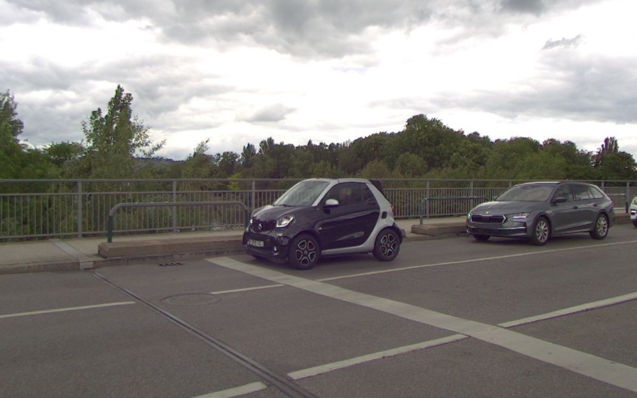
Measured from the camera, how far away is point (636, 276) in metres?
8.08

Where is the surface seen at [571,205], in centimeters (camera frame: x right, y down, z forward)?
(629, 13, 1383)

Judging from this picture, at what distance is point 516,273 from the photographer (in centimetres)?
846

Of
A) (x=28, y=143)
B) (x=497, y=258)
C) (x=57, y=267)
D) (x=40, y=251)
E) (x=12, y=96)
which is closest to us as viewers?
(x=57, y=267)

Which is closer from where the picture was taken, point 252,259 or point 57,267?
point 57,267

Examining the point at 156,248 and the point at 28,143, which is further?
the point at 28,143

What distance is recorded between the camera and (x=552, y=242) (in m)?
12.9

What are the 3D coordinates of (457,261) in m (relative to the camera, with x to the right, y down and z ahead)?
(2.39, 1.04, 9.47)

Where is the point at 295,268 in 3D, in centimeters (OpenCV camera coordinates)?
(-40, 111, 873)

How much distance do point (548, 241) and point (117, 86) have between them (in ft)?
55.7

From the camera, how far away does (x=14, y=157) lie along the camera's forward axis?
17.4m

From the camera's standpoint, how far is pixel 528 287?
751 cm

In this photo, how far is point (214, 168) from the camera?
19426 millimetres

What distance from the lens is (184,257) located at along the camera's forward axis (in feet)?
32.3

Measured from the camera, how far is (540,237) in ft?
42.2

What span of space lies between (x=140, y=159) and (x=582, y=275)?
1306cm

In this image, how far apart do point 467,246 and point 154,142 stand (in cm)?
1018

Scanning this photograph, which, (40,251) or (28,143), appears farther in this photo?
(28,143)

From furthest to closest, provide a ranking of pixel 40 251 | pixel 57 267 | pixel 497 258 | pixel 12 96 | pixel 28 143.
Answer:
pixel 12 96 → pixel 28 143 → pixel 497 258 → pixel 40 251 → pixel 57 267

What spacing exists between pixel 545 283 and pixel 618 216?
47.9ft

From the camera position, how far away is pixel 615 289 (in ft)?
23.7

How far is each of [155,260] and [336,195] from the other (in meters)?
3.55

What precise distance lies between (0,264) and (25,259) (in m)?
0.39
